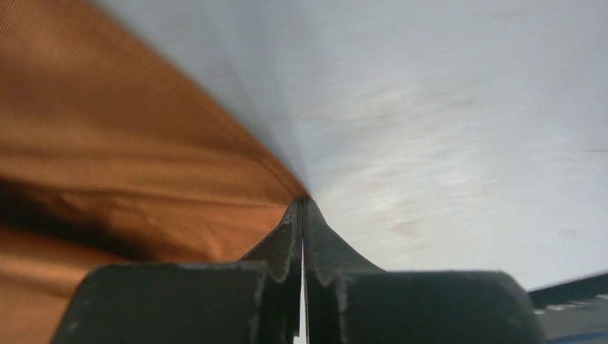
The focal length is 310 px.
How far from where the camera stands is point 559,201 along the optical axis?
0.16 m

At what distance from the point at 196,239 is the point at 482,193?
152 millimetres

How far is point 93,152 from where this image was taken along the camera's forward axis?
131mm

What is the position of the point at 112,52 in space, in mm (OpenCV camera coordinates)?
(-67, -41, 105)

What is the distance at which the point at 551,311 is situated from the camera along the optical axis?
0.23 metres

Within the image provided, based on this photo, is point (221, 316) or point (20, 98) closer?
point (221, 316)

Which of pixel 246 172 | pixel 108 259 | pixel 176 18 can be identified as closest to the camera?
pixel 176 18

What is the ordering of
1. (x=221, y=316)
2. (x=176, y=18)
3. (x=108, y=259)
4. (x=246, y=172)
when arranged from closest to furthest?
(x=221, y=316) < (x=176, y=18) < (x=246, y=172) < (x=108, y=259)

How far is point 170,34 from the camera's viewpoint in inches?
4.03

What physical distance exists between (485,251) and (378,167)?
98mm

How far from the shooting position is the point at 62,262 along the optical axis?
0.17 meters

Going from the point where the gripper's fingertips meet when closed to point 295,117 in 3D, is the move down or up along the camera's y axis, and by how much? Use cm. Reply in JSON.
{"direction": "up", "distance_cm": 3.9}

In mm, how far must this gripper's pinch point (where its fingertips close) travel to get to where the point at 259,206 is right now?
23

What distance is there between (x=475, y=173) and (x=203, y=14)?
133mm

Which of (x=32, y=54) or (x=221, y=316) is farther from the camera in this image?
(x=32, y=54)

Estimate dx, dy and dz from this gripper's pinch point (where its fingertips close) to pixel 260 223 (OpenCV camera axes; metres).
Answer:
(-0.022, 0.010, 0.012)

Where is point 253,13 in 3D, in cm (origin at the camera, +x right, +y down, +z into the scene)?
(-1.7, -5.1, 10.0)

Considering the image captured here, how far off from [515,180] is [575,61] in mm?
57

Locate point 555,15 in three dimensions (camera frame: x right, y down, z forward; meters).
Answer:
(0.085, -0.053, 0.104)

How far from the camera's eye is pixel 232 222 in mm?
162

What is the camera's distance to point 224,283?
0.03 meters

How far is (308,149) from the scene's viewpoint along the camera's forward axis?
0.13 m

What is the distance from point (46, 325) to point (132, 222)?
0.13 m

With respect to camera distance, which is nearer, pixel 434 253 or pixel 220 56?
pixel 220 56

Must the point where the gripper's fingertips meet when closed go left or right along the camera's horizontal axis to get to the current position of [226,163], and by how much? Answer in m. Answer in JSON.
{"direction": "left", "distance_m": 0.034}

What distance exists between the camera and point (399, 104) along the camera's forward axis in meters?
0.12

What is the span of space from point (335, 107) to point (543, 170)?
107mm
